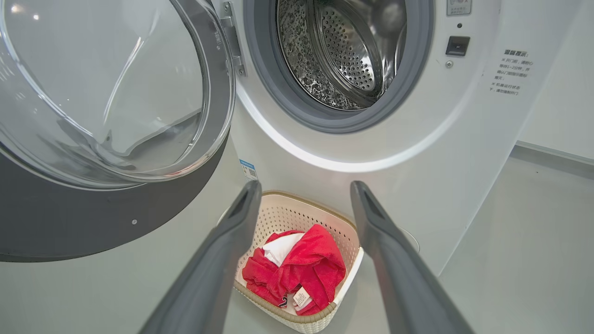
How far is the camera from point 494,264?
516 mm

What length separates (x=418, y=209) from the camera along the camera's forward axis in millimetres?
404

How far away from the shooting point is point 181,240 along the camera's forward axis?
0.651 meters

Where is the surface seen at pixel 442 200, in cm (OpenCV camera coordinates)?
(23.6, 3.1, 36.6)

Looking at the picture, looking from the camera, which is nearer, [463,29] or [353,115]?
[463,29]

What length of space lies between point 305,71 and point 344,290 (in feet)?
1.987

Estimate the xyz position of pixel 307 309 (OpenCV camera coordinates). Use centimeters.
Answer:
(2.2, 25.6, 45.1)

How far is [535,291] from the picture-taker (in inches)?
18.07

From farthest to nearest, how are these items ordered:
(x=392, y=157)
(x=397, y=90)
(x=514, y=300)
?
(x=514, y=300)
(x=392, y=157)
(x=397, y=90)

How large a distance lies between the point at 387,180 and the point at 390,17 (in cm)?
44.2

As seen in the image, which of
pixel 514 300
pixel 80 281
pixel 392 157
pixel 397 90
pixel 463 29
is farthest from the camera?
pixel 80 281

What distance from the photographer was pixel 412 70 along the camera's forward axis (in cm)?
30.0

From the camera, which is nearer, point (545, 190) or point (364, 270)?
point (364, 270)

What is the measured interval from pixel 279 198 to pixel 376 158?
0.248 m

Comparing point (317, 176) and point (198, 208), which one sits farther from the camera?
point (198, 208)

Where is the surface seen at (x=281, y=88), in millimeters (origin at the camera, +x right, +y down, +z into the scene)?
(-30, -191, 474)

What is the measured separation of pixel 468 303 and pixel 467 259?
0.112 metres

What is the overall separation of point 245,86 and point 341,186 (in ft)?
0.999

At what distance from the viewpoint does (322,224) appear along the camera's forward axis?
526 mm

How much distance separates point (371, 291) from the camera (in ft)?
1.635

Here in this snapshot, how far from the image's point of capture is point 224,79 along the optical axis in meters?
0.435

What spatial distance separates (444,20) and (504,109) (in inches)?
4.84

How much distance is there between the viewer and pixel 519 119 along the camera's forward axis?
250mm
